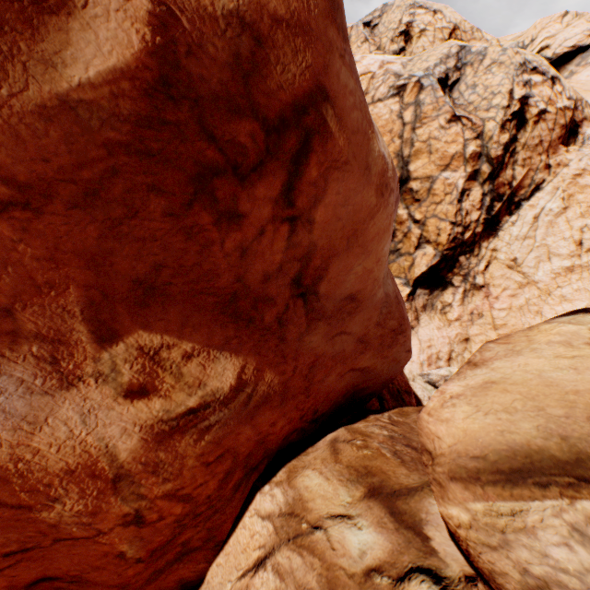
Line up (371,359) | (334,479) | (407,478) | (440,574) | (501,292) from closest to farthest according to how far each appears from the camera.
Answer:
(440,574) → (407,478) → (334,479) → (371,359) → (501,292)

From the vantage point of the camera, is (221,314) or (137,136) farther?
(221,314)

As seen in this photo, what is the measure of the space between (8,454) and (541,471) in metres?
5.61

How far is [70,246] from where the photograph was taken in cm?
310

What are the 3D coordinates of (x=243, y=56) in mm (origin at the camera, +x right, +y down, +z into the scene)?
(-518, -2411, 2984)

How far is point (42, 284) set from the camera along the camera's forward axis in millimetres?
3098

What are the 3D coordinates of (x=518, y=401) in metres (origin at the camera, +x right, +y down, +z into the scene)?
(2.59, 1.23, 3.41)

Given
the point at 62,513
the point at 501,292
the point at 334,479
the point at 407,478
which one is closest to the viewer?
the point at 62,513

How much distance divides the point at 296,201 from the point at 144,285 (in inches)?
90.3

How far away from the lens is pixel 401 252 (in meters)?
24.2

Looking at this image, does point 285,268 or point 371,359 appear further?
point 371,359

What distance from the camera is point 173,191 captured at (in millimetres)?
3217

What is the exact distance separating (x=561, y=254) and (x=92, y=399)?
1191 inches

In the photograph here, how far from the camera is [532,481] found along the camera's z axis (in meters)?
2.74

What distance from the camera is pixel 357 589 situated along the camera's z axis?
3.85m

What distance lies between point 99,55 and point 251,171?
1.64 meters

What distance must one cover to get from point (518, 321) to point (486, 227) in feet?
25.3

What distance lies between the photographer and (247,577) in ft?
16.4

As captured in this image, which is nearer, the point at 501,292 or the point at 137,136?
the point at 137,136

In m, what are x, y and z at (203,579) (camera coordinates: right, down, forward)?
(-1.89, 5.87, 6.09)

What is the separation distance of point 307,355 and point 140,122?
4359mm

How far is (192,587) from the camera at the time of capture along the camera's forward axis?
602 cm

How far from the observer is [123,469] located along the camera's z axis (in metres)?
4.04
